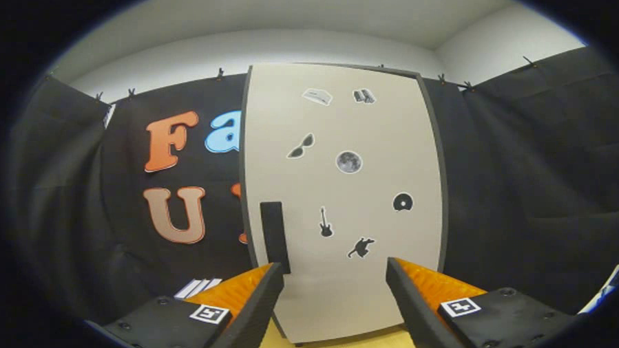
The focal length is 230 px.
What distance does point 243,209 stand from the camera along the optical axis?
14.15 inches

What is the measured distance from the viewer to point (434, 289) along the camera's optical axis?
89mm

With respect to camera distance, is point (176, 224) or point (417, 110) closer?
point (417, 110)

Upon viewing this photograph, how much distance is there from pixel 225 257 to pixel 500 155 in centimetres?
147.6

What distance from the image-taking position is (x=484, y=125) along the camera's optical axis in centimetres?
100.2

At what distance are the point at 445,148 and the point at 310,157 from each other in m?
0.950

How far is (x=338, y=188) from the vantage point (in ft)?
1.208

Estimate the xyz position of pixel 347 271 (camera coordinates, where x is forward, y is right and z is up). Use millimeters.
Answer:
(364, 65, -200)

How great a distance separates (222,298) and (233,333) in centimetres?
3.2

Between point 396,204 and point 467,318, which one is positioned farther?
point 396,204

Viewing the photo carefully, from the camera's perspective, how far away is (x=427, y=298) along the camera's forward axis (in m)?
0.084

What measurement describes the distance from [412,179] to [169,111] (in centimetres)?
106.6

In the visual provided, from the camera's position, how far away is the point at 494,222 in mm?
897

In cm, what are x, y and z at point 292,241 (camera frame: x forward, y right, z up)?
(35.4, -3.0, -12.7)

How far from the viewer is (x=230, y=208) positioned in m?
0.816

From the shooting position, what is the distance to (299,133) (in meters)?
0.376

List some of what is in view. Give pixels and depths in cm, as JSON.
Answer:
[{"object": "tall pale cabinet", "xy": [342, 203], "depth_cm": 36.6}, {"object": "dark upright handle", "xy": [275, 236], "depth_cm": 32.8}]

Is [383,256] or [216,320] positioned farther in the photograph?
[383,256]
